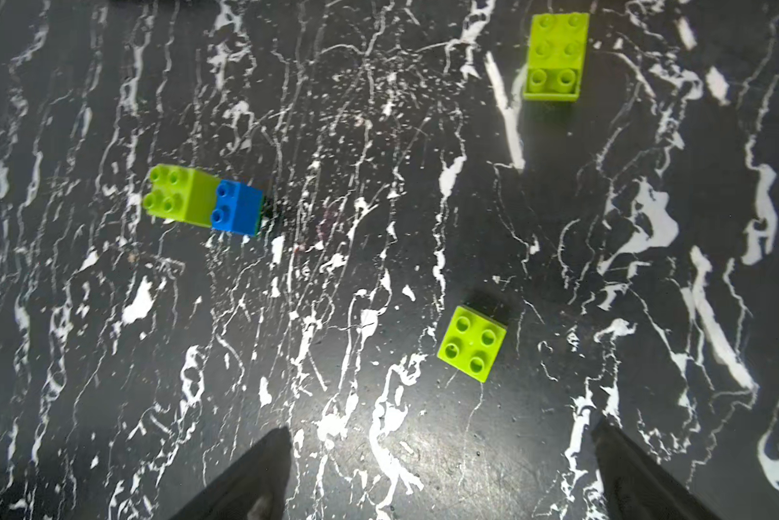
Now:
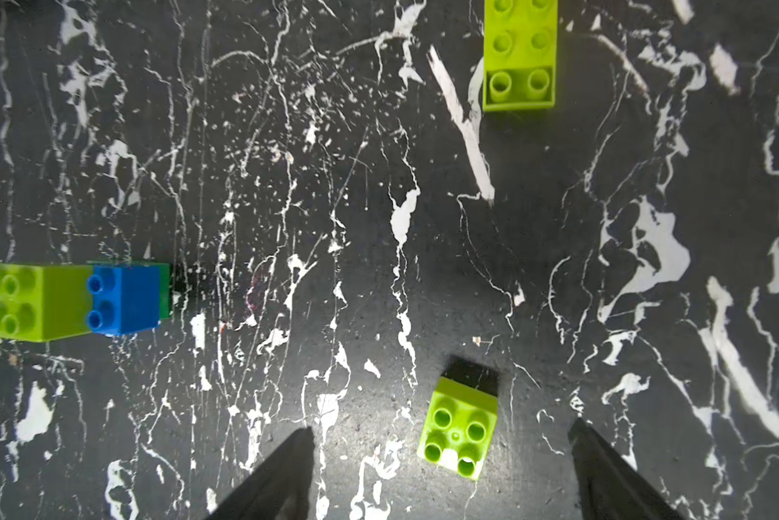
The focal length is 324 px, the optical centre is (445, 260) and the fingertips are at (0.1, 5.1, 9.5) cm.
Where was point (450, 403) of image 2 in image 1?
[470, 315]
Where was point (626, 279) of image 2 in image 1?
[623, 241]
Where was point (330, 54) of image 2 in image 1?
[411, 51]
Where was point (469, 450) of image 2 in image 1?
[480, 354]
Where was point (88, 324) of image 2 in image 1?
[211, 219]
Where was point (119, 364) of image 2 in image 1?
[212, 269]
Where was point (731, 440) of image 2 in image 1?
[702, 384]
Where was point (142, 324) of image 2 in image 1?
[245, 228]
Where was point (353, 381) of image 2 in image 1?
[392, 301]
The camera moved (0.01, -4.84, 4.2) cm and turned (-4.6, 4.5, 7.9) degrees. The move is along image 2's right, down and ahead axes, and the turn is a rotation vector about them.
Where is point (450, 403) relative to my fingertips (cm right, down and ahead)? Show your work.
Match in image 1: (470, 315)
Lens distortion: small
Corrected for the turn = (470, 315) rotated by (4.6, -4.5, -7.9) degrees = (450, 286)
Parallax in y = 286 − 403 = -117 px
Pixels from centre = 286 − 260 = 26 px
Depth = (focal length × move down − pixels from centre × move ahead) ÷ parallax = (324 × (-4.84) − 26 × 4.2) ÷ (-117) = (-1568.16 − 109.2) ÷ (-117) = -1677.36 ÷ (-117) = 14.3 cm
Right of the camera ≈ 0.2 cm
Down from the camera ≈ 5.9 cm
From the fingertips = (right, down, depth) − fingertips = (0.2, 5.9, 14.3) − (0.1, 5.1, 9.5) = (0.1, 0.8, 4.8) cm
Between the fingers? no
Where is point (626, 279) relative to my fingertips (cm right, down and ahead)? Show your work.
Match in image 1: (623, 241)
Lens distortion: small
Corrected for the turn = (623, 241) rotated by (4.6, -4.5, -7.9) degrees = (587, 194)
Parallax in y = 194 − 279 = -85 px
Pixels from centre = 194 − 260 = -66 px
Depth = (focal length × move down − pixels from centre × move ahead) ÷ parallax = (324 × (-4.84) − (-66) × 4.2) ÷ (-85) = (-1568.16 − (-277.2)) ÷ (-85) = -1290.96 ÷ (-85) = 15.2 cm
Right of the camera = (x − centre x) × depth ÷ focal length = (626 − 445) × 15.2 ÷ 324 = 8.5 cm
Down from the camera = (y − centre y) × depth ÷ focal length = (279 − 260) × 15.2 ÷ 324 = 0.9 cm
From the fingertips = (right, down, depth) − fingertips = (8.5, 0.9, 15.2) − (0.1, 5.1, 9.5) = (8.4, -4.2, 5.7) cm
Between the fingers? no
